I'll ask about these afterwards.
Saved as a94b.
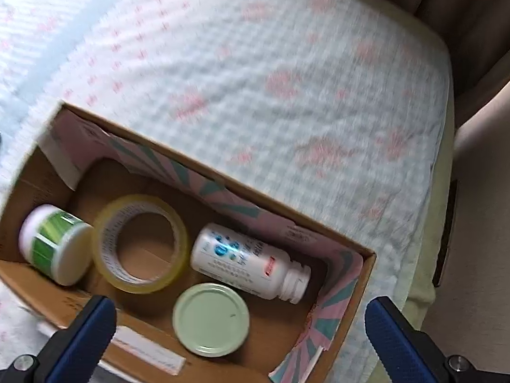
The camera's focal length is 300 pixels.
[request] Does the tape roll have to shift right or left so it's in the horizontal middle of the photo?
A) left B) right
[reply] B
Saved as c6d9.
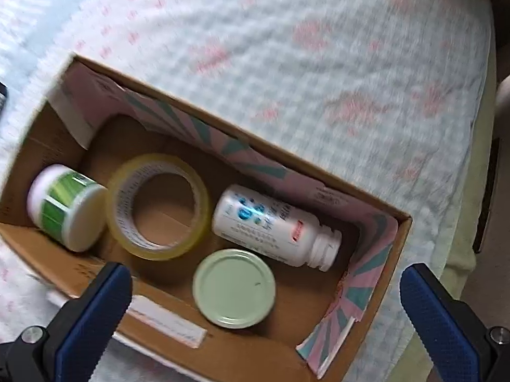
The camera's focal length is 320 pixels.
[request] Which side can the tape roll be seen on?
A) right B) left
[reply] B
